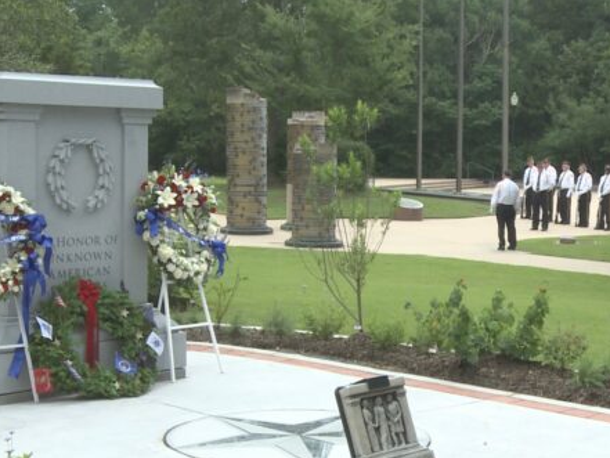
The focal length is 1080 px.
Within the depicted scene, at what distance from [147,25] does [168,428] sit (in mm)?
53102

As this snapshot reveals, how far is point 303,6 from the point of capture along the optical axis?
152 ft

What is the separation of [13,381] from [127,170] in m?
2.01

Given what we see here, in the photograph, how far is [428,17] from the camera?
6731 cm

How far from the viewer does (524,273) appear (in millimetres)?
19071

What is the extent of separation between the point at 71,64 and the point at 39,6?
70.9 feet

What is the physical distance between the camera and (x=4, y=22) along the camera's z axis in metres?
17.8

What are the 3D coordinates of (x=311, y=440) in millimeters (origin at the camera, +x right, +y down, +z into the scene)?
(48, 1437, 7332)

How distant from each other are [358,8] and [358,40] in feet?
4.31

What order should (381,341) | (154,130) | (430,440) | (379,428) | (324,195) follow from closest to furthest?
(379,428), (430,440), (381,341), (324,195), (154,130)

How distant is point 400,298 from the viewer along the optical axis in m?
15.3

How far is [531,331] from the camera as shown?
9.46 metres

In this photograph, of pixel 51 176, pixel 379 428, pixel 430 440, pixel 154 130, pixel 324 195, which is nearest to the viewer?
pixel 379 428

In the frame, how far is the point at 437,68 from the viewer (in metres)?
66.7

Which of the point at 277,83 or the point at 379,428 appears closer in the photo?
the point at 379,428

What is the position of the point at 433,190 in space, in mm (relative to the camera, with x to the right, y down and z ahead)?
(6124, -1843, 51165)

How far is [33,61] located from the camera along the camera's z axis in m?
17.8

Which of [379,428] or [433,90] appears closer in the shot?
[379,428]

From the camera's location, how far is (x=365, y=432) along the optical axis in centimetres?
392

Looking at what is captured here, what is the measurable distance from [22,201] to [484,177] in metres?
59.2

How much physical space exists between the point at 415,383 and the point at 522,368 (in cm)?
106

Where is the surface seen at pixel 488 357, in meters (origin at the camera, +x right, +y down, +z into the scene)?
(1.68, 1.17, 9.79)

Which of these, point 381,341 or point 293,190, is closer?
point 381,341
